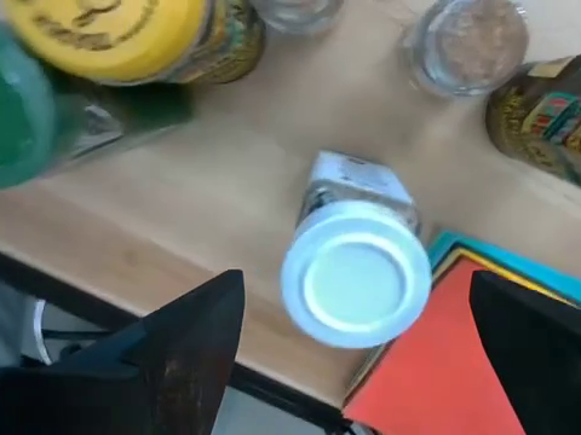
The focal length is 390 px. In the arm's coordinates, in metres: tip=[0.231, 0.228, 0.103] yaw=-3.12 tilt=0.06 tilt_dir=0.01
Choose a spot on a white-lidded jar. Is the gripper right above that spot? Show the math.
White-lidded jar: at (354, 279)
Where the gripper would land: (359, 275)
Error right in the image ≈ -0.002 m
Error up in the image ≈ -0.002 m
Image right, in the arm's axes = (cos(yaw), sin(yaw)) = (cos(-3.12), sin(-3.12)) = (-1.000, -0.022)
Image up, in the arm's axes = (-sin(yaw), cos(yaw)) = (0.022, -1.000)
Move = error right × image right + error up × image up = -0.002 × (-1.000, -0.022) + (-0.002) × (0.022, -1.000) = (0.002, 0.002) m
Goal = tip + move = (0.231, 0.228) + (0.002, 0.002) = (0.233, 0.230) m
Distance to move = √(0.002² + 0.002²) = 0.003 m
Lined up (within 0.02 m)? 0.003 < 0.02, so yes
